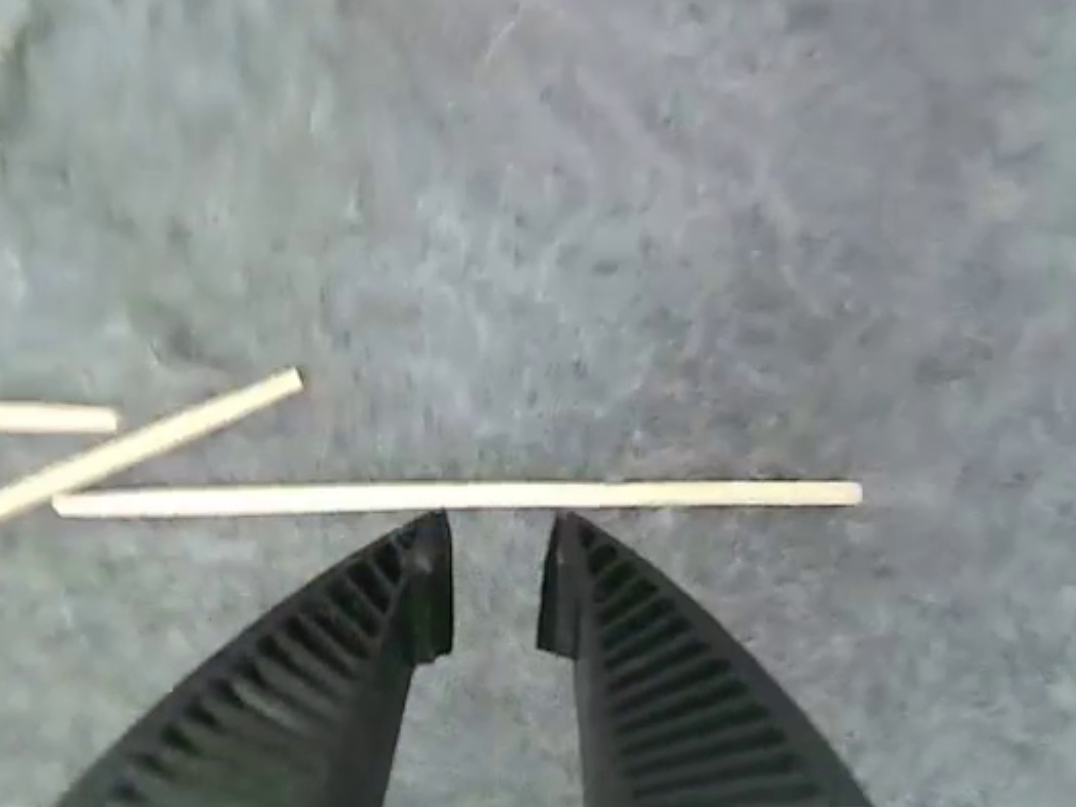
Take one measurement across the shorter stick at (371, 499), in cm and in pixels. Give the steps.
Actual span: about 19.6 cm
Opposite edges: (54, 505), (861, 490)
Apparent span = sqrt((861 - 54)^2 + (505 - 490)^2) = 807 px
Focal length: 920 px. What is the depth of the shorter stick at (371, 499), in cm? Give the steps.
Depth = focal length * actual span / apparent span = 920 * 19.6 / 807 = 22.3 cm
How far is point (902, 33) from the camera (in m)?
0.245
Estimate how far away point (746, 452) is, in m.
0.237
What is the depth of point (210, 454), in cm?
22.4
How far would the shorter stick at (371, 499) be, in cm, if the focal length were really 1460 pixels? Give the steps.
Depth = focal length * actual span / apparent span = 1460 * 19.6 / 807 = 35.5 cm
